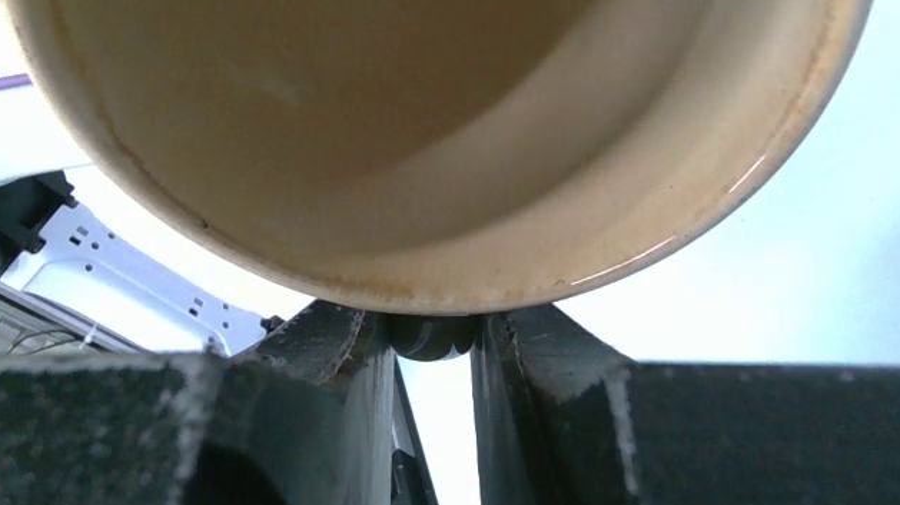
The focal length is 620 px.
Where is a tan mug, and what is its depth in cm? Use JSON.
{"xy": [442, 56], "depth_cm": 13.1}
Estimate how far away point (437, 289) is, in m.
0.102
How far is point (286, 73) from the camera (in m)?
0.121
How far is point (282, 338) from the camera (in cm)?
8.5
